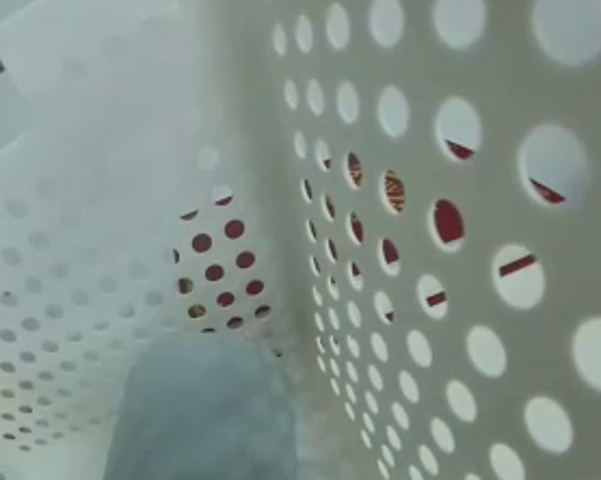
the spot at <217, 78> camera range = 125 mm
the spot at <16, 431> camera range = 127 mm
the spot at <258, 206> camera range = 151 mm
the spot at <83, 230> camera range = 119 mm
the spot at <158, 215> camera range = 133 mm
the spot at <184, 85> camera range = 121 mm
